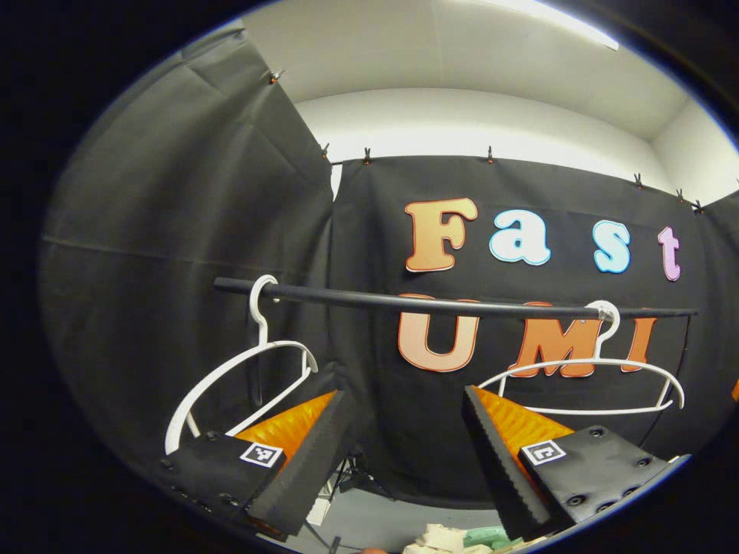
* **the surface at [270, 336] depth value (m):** 0.675
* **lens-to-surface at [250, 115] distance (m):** 0.480
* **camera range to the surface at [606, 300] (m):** 0.558
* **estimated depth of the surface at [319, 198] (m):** 0.961
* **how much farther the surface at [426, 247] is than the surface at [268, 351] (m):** 0.220
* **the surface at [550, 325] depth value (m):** 0.641
